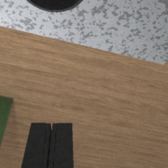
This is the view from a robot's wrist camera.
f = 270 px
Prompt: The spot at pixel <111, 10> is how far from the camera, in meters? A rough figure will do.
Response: approx. 0.4 metres

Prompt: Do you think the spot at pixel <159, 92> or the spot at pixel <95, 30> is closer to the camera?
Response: the spot at pixel <95, 30>

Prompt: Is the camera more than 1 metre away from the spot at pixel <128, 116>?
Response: yes

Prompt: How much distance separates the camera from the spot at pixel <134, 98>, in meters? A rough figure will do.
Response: approx. 2.0 metres

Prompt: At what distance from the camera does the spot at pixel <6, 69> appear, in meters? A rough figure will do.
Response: approx. 1.8 metres

